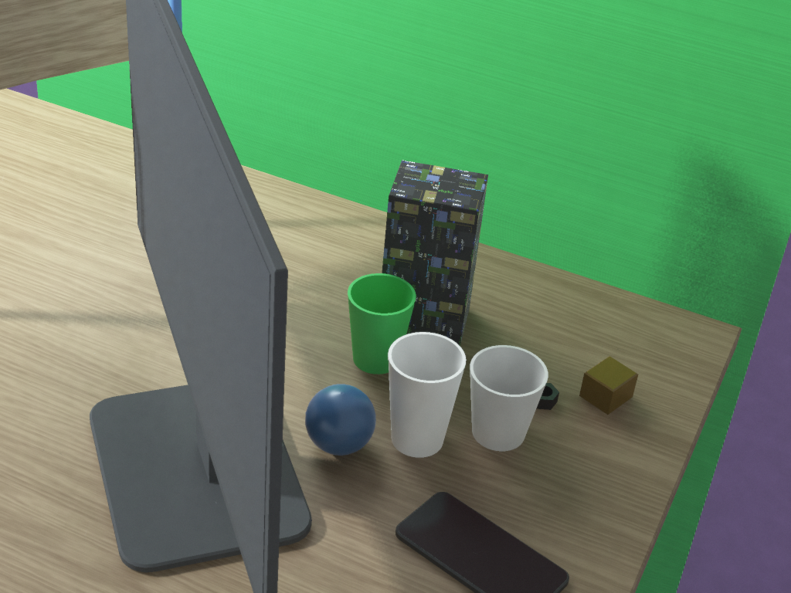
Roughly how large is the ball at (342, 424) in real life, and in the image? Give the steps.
Physical size ≈ 6.5 cm
Opposite edges: (324, 388), (356, 451)
Size in the image = √((356 − 324)² + (451 − 388)²) = 71 px
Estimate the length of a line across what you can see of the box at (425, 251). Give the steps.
Physical size ≈ 9.4 cm
Opposite edges: (384, 246), (475, 259)
Size in the image = √((475 − 384)² + (259 − 246)²) = 92 px
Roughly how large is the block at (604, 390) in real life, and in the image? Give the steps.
Physical size ≈ 5.1 cm
Opposite edges: (594, 406), (622, 364)
Size in the image = √((622 − 594)² + (406 − 364)²) = 50 px
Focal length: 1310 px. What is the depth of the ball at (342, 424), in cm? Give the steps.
Distance from the camera = focal length × physical size / size in the image = 1310 × 6.5 / 71 = 119.9 cm
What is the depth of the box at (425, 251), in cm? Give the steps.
Distance from the camera = focal length × physical size / size in the image = 1310 × 9.4 / 92 = 133.8 cm
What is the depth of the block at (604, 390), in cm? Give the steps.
Distance from the camera = focal length × physical size / size in the image = 1310 × 5.1 / 50 = 133.6 cm
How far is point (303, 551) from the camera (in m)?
1.145
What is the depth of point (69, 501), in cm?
117.0
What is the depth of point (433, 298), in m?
1.350
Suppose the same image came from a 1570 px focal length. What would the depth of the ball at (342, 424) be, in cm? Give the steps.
Distance from the camera = focal length × physical size / size in the image = 1570 × 6.5 / 71 = 143.7 cm
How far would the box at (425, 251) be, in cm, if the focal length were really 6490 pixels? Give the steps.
Distance from the camera = focal length × physical size / size in the image = 6490 × 9.4 / 92 = 663.1 cm
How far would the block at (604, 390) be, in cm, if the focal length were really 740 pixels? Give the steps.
Distance from the camera = focal length × physical size / size in the image = 740 × 5.1 / 50 = 75.5 cm
